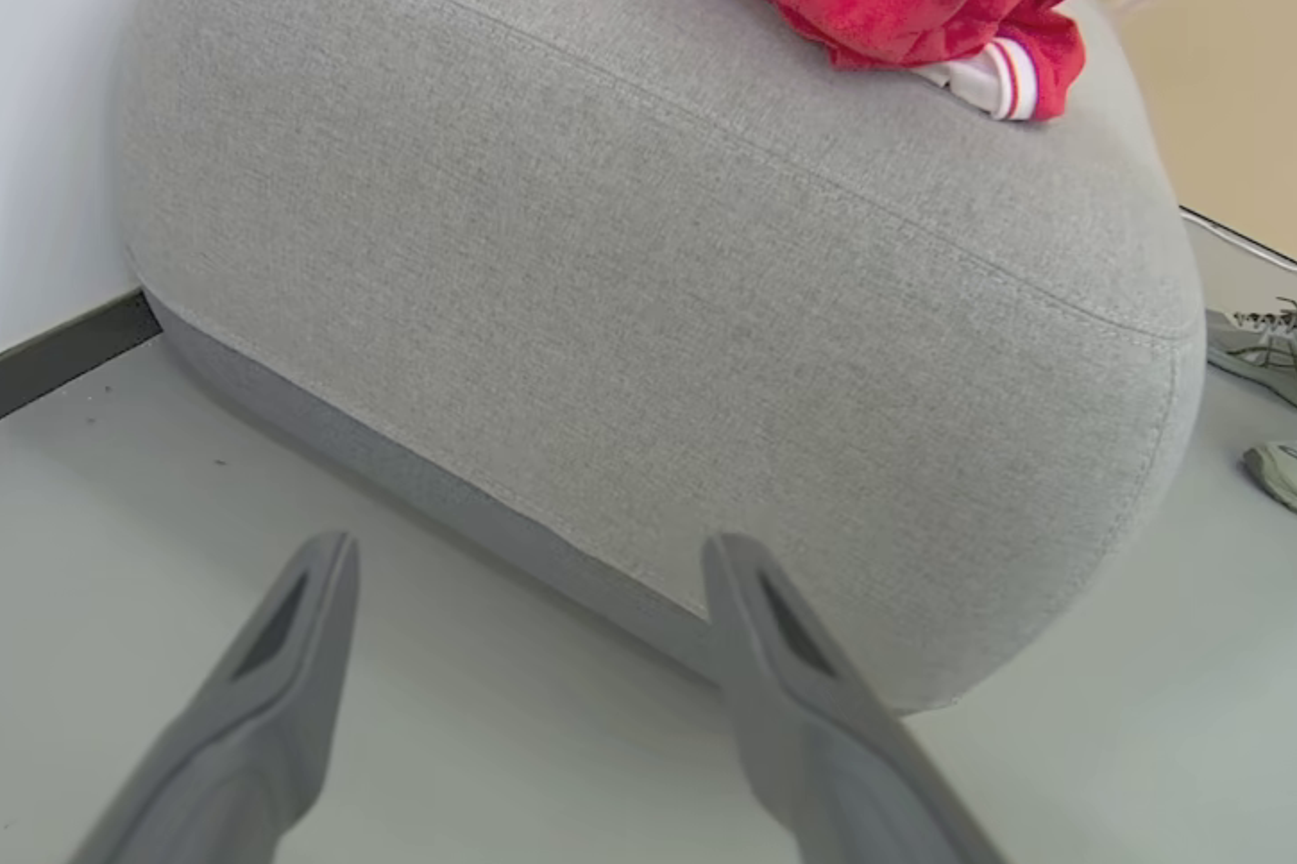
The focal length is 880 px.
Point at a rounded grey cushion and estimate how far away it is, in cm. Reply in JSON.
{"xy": [664, 271], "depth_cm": 35.8}
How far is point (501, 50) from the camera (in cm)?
36.0
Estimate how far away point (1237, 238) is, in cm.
157.6
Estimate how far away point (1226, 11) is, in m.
1.428
